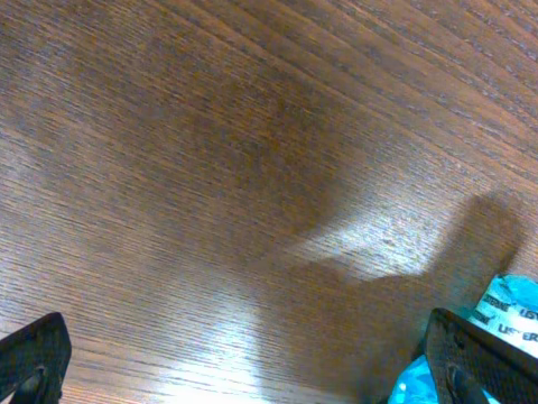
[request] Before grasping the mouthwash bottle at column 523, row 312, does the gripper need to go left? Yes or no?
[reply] No.
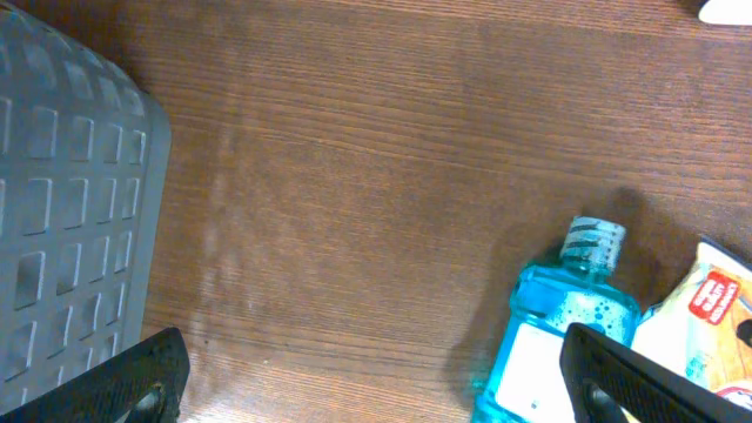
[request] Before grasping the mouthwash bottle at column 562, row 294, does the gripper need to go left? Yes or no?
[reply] No.
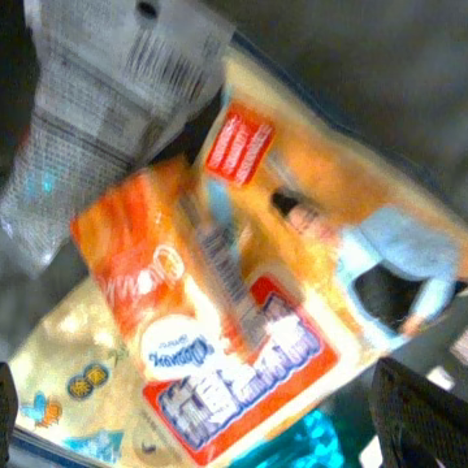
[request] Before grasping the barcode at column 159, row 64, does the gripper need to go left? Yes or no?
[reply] Yes.
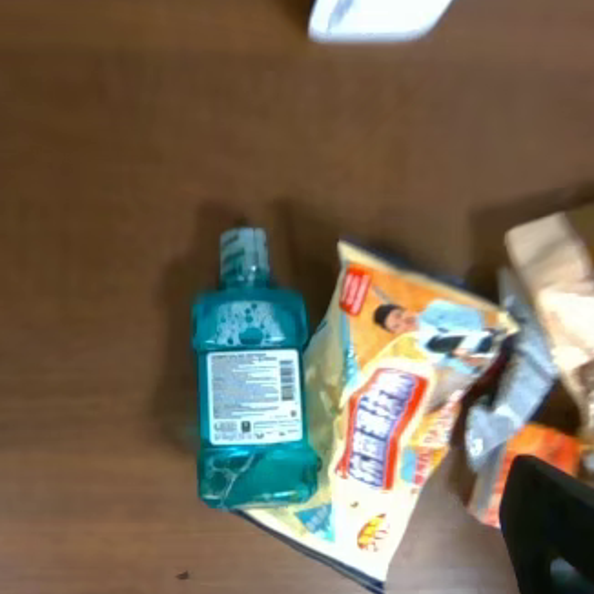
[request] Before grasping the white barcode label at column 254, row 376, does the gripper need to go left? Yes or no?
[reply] No.
